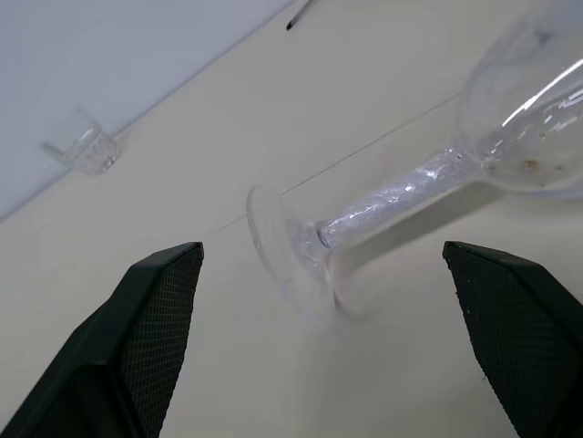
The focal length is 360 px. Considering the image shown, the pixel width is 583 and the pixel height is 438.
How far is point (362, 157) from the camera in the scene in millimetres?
253

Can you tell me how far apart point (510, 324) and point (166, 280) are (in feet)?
0.235

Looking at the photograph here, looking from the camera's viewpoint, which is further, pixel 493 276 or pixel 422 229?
pixel 422 229

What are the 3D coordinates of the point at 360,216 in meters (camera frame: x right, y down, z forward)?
(0.037, 0.000, 0.184)

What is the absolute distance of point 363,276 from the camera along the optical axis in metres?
0.190

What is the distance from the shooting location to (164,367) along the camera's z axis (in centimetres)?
7.3

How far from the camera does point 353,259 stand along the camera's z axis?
0.650 feet

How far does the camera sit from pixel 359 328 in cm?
17.7

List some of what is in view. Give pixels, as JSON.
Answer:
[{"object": "wine glass", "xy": [428, 182]}]

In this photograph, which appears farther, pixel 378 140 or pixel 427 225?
pixel 378 140

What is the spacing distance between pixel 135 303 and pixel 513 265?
76mm

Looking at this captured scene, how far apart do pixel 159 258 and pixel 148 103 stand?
1.943ft

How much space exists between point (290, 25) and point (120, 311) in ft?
1.632

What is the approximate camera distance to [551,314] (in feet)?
0.207

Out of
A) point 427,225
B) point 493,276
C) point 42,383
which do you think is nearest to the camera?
point 42,383

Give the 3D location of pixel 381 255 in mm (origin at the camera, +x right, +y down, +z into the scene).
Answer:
(50, 21, 190)

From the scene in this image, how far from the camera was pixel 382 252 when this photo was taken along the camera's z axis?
19.1 cm

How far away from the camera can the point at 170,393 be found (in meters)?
0.076
